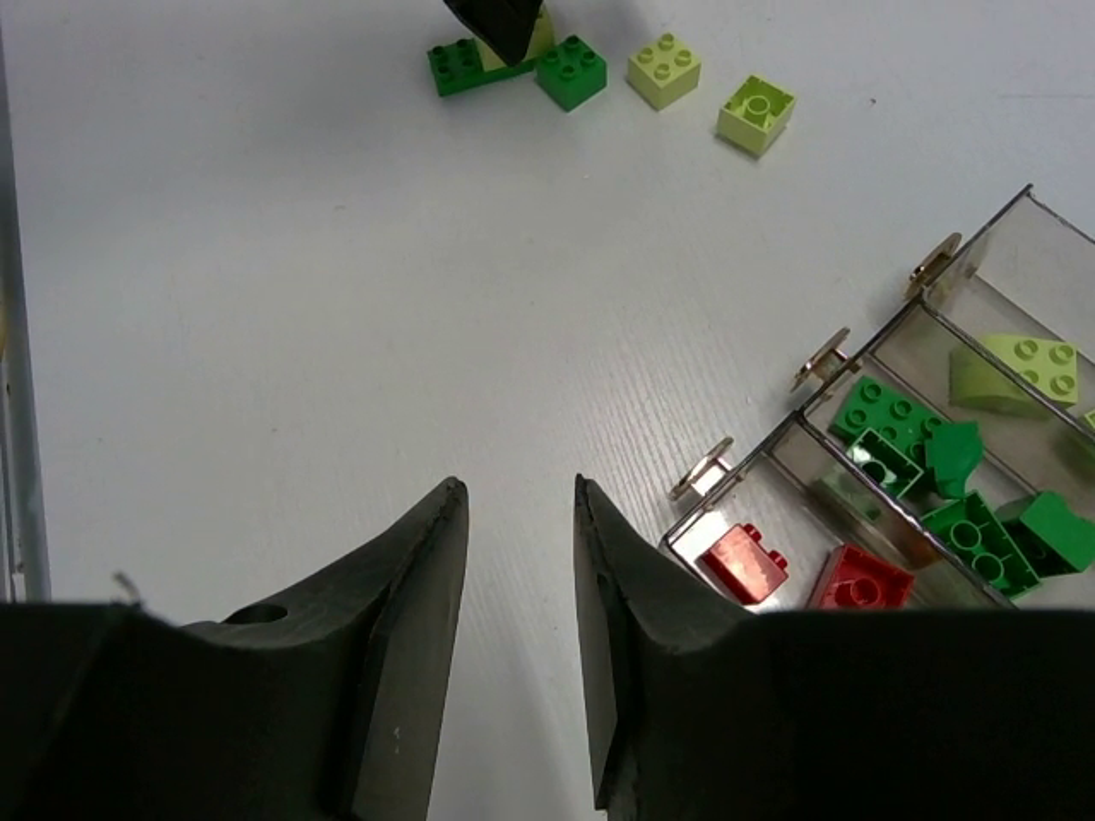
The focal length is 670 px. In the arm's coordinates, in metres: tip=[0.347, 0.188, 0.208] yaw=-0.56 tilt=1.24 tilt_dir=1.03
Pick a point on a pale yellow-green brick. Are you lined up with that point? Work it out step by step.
Pale yellow-green brick: at (662, 69)
Where the gripper would land if lowered vertically: (558, 588)
Gap right in the picture ≈ 0.064 m
Gap up in the picture ≈ 0.299 m
Picture right, in the arm's axes = (cos(yaw), sin(yaw)) = (cos(-0.56), sin(-0.56)) = (0.847, -0.531)
Picture up, in the arm's axes = (-sin(yaw), cos(yaw)) = (0.531, 0.847)
Move = gap right × picture right + gap up × picture up = 0.064 × (0.847, -0.531) + 0.299 × (0.531, 0.847) = (0.213, 0.219) m
New position = tip + move = (0.347, 0.188) + (0.213, 0.219) = (0.560, 0.407) m
Length of the move = √(0.213² + 0.219²) = 0.305 m
Lined up (within 0.02 m)? 0.305 ≥ 0.02, so no
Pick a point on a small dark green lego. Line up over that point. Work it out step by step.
Small dark green lego: at (572, 72)
Where the gripper would land if lowered vertically: (558, 588)
Gap right in the picture ≈ 0.010 m
Gap up in the picture ≈ 0.297 m
Picture right, in the arm's axes = (cos(yaw), sin(yaw)) = (cos(-0.56), sin(-0.56)) = (0.847, -0.531)
Picture up, in the arm's axes = (-sin(yaw), cos(yaw)) = (0.531, 0.847)
Move = gap right × picture right + gap up × picture up = 0.010 × (0.847, -0.531) + 0.297 × (0.531, 0.847) = (0.166, 0.246) m
New position = tip + move = (0.347, 0.188) + (0.166, 0.246) = (0.513, 0.434) m
Length of the move = √(0.166² + 0.246²) = 0.297 m
Lined up to begin with (within 0.02 m)? 0.297 ≥ 0.02, so no
